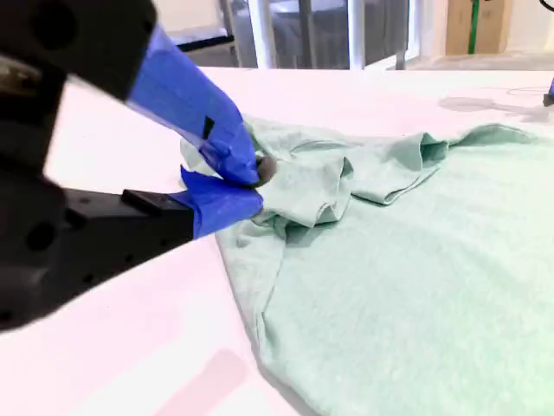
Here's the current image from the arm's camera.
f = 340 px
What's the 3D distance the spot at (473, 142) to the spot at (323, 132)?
3 in
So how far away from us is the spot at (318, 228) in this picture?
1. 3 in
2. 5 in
2. 5 in
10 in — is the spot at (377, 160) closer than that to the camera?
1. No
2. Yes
2. Yes
